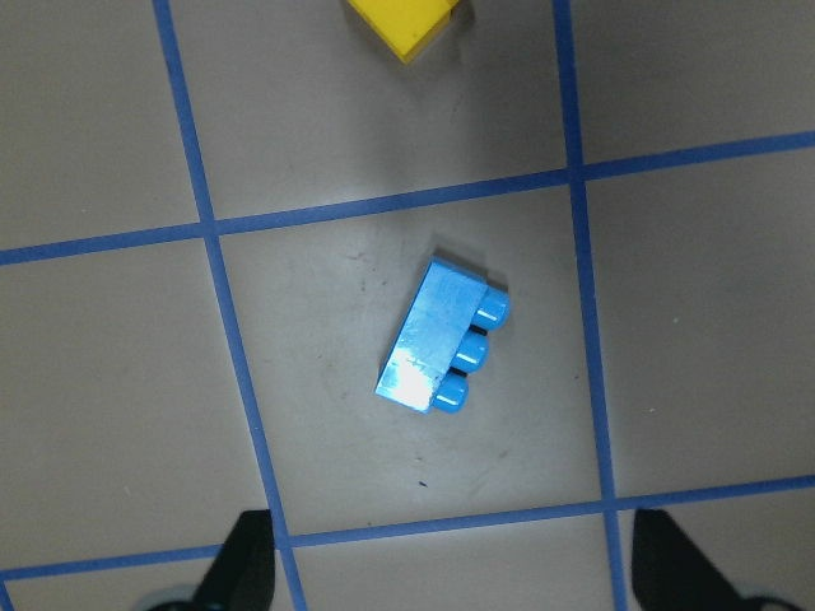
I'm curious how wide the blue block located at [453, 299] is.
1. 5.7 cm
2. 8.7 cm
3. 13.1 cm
1
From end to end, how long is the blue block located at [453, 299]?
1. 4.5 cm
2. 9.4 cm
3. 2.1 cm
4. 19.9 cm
2
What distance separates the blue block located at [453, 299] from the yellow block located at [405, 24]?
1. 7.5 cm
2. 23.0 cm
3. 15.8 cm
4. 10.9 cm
3
